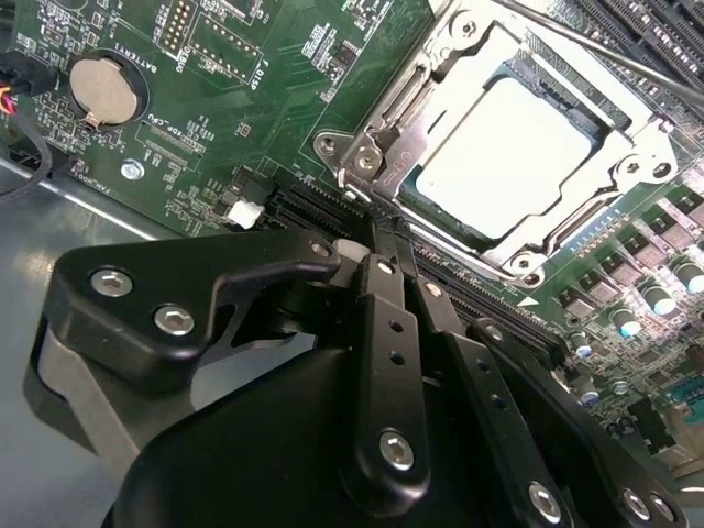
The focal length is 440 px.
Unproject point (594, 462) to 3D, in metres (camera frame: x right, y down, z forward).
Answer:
(0.047, 0.039, 0.083)

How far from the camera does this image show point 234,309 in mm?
93

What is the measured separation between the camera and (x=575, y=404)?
0.328ft

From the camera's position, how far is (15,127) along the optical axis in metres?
0.145

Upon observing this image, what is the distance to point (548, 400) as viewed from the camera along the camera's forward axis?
0.324ft

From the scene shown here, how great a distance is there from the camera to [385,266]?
12.3 cm

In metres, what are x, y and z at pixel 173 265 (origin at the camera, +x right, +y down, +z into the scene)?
(-0.033, 0.001, 0.081)

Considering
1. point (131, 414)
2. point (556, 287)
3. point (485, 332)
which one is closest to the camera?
point (131, 414)

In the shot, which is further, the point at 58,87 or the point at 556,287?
the point at 556,287

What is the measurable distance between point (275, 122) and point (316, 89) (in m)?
0.017

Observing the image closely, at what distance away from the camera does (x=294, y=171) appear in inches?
5.86

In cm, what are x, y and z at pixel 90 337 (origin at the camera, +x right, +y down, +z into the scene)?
(-3.9, 1.1, 6.6)

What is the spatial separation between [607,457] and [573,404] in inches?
0.62

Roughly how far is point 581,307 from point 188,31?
166mm

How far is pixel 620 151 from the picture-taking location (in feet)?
0.434

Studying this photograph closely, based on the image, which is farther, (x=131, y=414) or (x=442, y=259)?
(x=442, y=259)

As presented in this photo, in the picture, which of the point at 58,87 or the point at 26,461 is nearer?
the point at 58,87

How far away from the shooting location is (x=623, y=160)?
0.440ft

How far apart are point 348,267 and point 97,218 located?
0.314 ft

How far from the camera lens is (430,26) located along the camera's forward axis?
0.119 metres

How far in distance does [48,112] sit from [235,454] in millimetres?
139

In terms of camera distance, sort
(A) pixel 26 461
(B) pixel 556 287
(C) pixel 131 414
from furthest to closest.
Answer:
1. (A) pixel 26 461
2. (B) pixel 556 287
3. (C) pixel 131 414

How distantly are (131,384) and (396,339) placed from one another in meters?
0.048
